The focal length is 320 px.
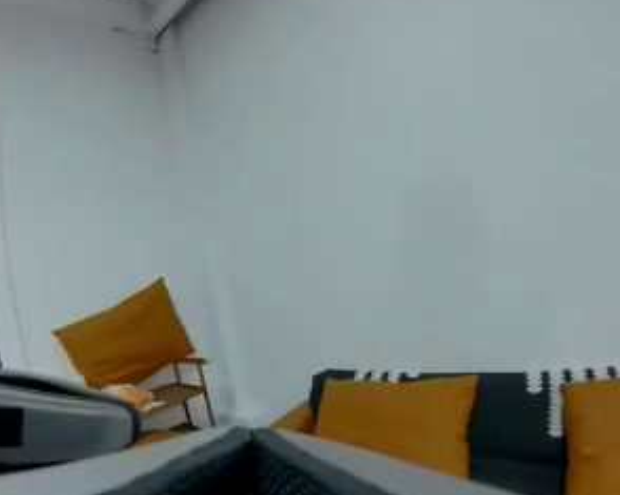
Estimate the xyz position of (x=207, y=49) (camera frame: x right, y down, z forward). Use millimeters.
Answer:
(-549, -1150, 1610)

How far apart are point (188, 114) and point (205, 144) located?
0.870ft

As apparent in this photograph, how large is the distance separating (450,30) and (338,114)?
1.659ft

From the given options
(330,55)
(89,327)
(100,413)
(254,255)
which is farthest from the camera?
(254,255)

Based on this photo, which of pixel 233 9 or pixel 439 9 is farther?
pixel 233 9

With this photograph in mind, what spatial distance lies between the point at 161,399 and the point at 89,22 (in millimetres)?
2123

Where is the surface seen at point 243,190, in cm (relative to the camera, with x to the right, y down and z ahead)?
(-31.4, -27.7, 149.4)

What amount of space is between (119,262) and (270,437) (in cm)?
149.3

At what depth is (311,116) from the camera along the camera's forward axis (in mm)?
1282

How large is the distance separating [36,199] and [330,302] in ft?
4.396

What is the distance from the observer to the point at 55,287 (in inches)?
41.71

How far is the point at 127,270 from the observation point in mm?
1333

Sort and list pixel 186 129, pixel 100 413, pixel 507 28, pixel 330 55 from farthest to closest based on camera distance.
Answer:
pixel 186 129, pixel 330 55, pixel 507 28, pixel 100 413

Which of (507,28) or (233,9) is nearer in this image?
(507,28)

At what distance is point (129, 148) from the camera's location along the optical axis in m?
1.474

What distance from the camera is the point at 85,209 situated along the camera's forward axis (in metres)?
1.231

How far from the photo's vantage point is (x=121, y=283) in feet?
4.252

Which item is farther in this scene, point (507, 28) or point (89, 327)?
point (89, 327)

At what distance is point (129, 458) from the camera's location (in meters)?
0.072

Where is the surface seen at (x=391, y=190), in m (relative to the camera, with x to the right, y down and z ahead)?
(0.289, -0.202, 1.127)

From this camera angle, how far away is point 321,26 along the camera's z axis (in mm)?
1228

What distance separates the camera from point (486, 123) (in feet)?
3.093

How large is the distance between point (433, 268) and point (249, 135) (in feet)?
3.288
